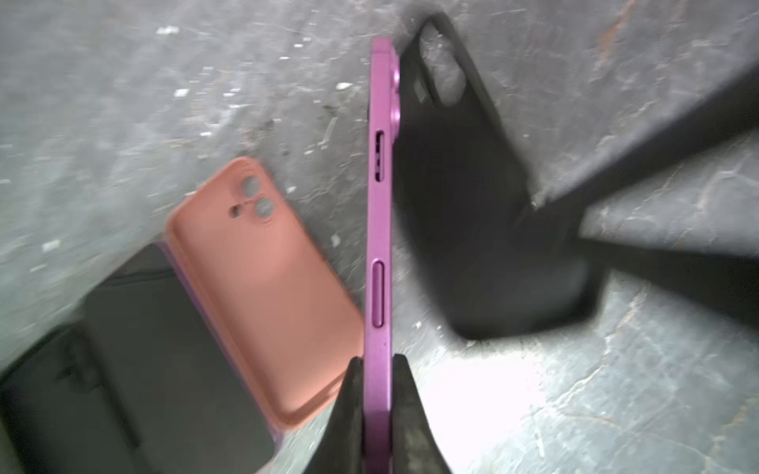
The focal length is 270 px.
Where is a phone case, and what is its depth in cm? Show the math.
Position in the image: (283, 315)
Edges: (212, 326), (322, 257)
Size in pixels = sqrt((322 - 212)^2 + (326 - 257)^2) = 130 px
Real size: about 8.1 cm
Depth = focal length * real size / size in pixels = 270 * 8.1 / 130 = 16.8 cm
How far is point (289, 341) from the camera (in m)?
0.166
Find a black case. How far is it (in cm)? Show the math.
Position in the image: (504, 288)
Edges: (404, 229), (519, 160)
Size in pixels = sqrt((519 - 404)^2 + (229 - 160)^2) = 134 px
Real size: about 8.4 cm
Depth = focal length * real size / size in pixels = 270 * 8.4 / 134 = 16.9 cm
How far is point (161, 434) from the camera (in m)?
0.165
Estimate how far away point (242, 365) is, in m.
0.163
